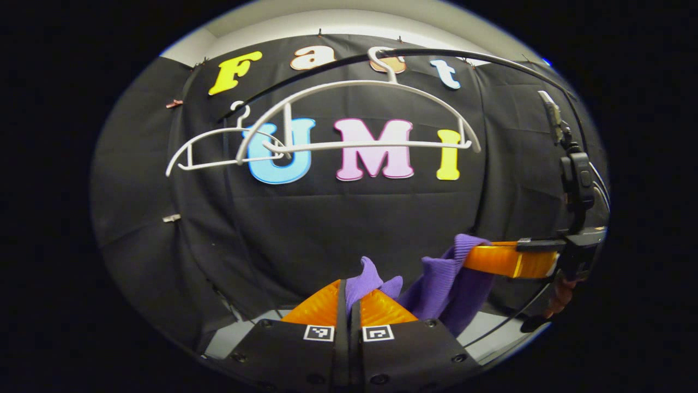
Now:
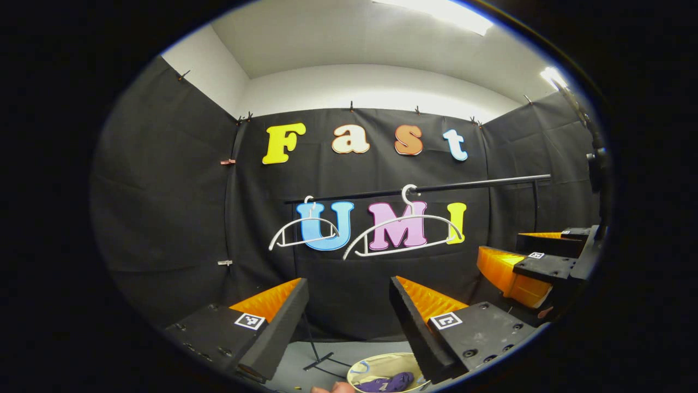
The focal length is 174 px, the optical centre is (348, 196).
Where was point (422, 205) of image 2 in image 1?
[406, 125]
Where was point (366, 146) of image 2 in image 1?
[334, 62]
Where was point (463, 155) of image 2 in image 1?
[455, 84]
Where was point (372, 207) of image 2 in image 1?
[339, 124]
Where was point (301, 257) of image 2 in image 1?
[252, 197]
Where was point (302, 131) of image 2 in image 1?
[257, 57]
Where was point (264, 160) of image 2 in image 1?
[210, 91]
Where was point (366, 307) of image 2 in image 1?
[338, 262]
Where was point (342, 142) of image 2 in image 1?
[303, 60]
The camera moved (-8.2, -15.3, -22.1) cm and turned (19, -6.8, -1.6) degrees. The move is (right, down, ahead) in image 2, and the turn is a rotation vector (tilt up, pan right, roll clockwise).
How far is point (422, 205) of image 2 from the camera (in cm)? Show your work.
Match in image 1: (406, 125)
Lens distortion: too large to triangulate
Depth by eye ≈ 92.7 cm
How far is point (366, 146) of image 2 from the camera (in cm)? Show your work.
Match in image 1: (334, 62)
Lens distortion: too large to triangulate
Depth by eye ≈ 103.4 cm
